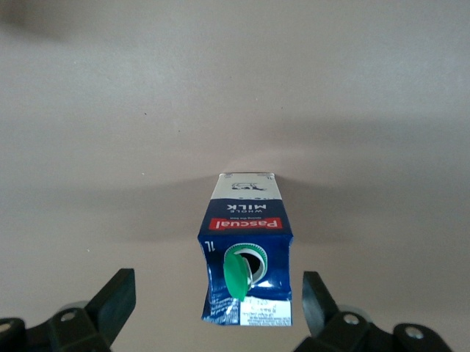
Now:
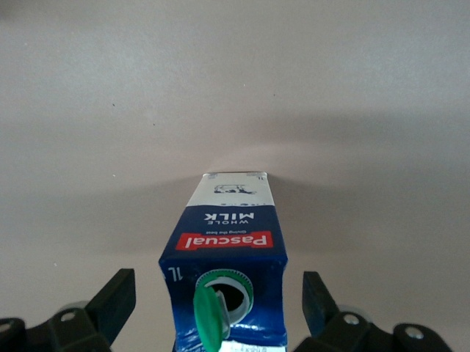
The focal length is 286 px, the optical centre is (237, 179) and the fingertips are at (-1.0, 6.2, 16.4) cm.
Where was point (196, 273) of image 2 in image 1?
[225, 246]
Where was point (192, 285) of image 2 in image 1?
[222, 255]
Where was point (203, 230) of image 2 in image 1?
[228, 216]
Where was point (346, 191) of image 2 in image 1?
[344, 190]
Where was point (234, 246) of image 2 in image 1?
[253, 228]
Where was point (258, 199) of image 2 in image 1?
[268, 194]
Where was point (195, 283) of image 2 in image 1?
[224, 253]
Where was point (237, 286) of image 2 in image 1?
[256, 255]
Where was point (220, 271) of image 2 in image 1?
[243, 245]
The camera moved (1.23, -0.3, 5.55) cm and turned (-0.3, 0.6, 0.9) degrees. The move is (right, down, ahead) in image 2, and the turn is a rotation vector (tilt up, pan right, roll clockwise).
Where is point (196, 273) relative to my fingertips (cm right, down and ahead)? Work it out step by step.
Match in image 1: (225, 246)
Lens distortion: small
Corrected for the turn = (225, 246) rotated by (0.3, -0.6, -0.9) degrees = (223, 245)
Parallax in y = 245 - 273 = -28 px
Pixels from centre = 245 - 179 = 66 px
Depth = (focal length × move down - pixels from centre × move ahead) / parallax = (286 × (-0.3) - 66 × 5.55) / (-28) = (-85.8 - 366.3) / (-28) = -452.1 / (-28) = 16.1 cm
Right of the camera = (x - centre x) × depth / focal length = (196 - 237) × 16.1 / 286 = -2.3 cm
Down from the camera = (y - centre y) × depth / focal length = (273 - 179) × 16.1 / 286 = 5.3 cm
Offset = (right, down, depth) - fingertips = (-2.3, 5.3, 16.1) - (-1.0, 6.2, 16.4) = (-1.3, -0.9, -0.3) cm
Between the fingers? yes
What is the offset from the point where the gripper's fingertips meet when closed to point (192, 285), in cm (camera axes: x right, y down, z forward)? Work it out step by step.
Match in image 1: (222, 255)
Lens distortion: small
Corrected for the turn = (222, 255) rotated by (0.3, -0.6, -0.9) degrees = (220, 254)
Parallax in y = 254 - 285 = -31 px
Pixels from centre = 254 - 179 = 75 px
Depth = (focal length × move down - pixels from centre × move ahead) / parallax = (286 × (-0.3) - 75 × 5.55) / (-31) = (-85.8 - 416.25) / (-31) = -502.05 / (-31) = 16.2 cm
Right of the camera = (x - centre x) × depth / focal length = (192 - 237) × 16.2 / 286 = -2.5 cm
Down from the camera = (y - centre y) × depth / focal length = (285 - 179) × 16.2 / 286 = 6.0 cm
Offset = (right, down, depth) - fingertips = (-2.5, 6.0, 16.2) - (-1.0, 6.2, 16.4) = (-1.5, -0.2, -0.2) cm
Between the fingers? yes
